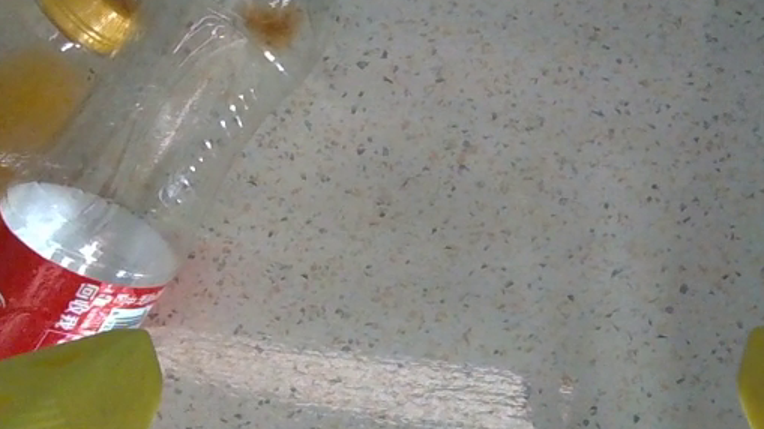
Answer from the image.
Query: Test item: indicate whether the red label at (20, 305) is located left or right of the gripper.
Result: left
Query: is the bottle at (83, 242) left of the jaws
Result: yes
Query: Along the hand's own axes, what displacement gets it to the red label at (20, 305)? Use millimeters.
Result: left 130 / down 52 / forward 69
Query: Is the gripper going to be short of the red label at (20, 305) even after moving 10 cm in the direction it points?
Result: no
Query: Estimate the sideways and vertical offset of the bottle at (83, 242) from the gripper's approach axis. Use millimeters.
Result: left 113 / down 38
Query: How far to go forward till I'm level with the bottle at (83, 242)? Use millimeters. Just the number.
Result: 81
